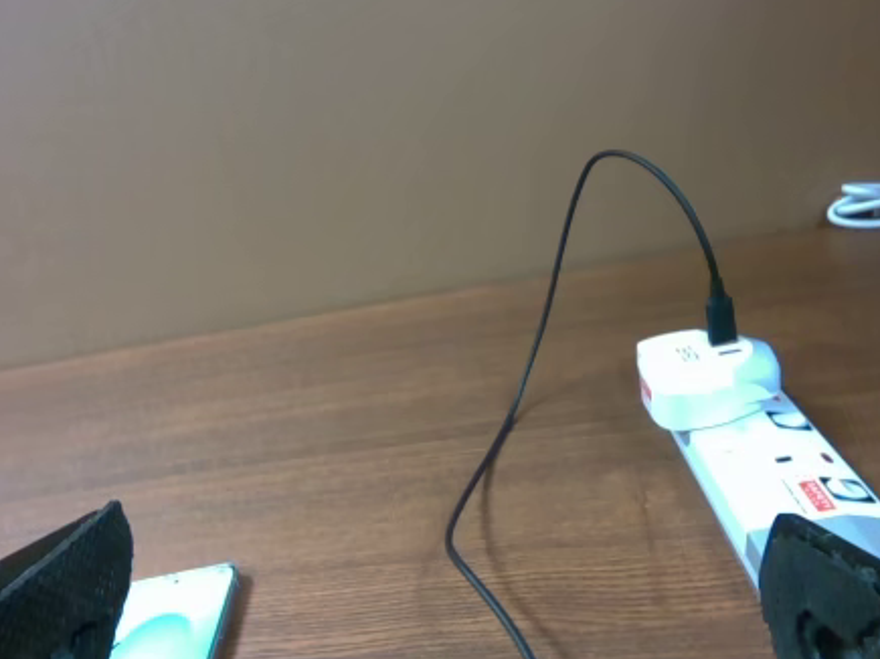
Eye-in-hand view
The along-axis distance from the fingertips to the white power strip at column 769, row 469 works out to eighteen centimetres.
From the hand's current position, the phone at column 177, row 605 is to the left.
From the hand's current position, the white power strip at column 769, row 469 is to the right.
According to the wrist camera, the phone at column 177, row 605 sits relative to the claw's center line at twenty-one centimetres down.
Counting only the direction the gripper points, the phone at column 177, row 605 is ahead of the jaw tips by seventeen centimetres.
